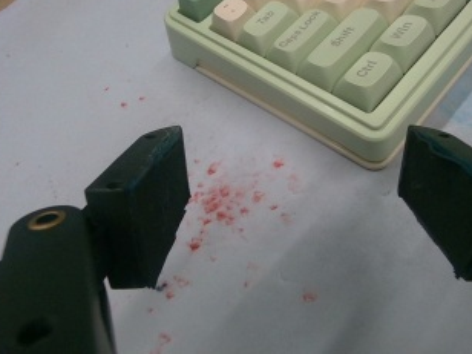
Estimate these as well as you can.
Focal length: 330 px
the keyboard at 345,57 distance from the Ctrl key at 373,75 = 0.6 inches
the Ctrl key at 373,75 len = 0.9 inches
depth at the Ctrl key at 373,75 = 4.9 inches
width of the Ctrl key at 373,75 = 0.6 inches
